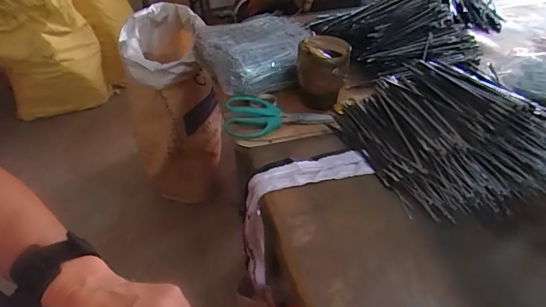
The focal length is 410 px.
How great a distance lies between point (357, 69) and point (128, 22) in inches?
30.52

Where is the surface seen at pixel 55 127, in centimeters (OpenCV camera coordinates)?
(-100.0, -12.0, 180.8)

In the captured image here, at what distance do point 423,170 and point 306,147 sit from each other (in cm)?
17.8

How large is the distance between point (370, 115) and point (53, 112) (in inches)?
62.87

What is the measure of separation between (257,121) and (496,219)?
38.1 cm

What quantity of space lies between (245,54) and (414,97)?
0.301 metres

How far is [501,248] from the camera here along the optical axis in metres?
0.510

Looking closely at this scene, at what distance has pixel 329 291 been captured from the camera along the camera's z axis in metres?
0.460

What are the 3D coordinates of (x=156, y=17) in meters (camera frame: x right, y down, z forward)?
(-0.400, -0.465, 1.363)

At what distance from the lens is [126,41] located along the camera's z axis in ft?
3.816

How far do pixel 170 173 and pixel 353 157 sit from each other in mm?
863

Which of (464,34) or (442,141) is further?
(464,34)

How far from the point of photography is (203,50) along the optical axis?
0.800 m

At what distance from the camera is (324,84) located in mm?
703

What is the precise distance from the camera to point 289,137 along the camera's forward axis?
682 mm

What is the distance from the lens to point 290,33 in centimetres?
82.4

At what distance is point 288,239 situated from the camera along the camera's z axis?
0.517 metres

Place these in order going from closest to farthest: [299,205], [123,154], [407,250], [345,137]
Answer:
[407,250], [299,205], [345,137], [123,154]

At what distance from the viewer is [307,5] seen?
0.882 m

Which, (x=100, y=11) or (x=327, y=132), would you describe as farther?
(x=100, y=11)

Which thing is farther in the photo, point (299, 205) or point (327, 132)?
point (327, 132)

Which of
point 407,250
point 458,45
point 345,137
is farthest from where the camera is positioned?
point 458,45

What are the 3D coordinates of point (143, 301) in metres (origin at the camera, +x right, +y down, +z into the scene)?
(-0.096, 0.109, 0.294)
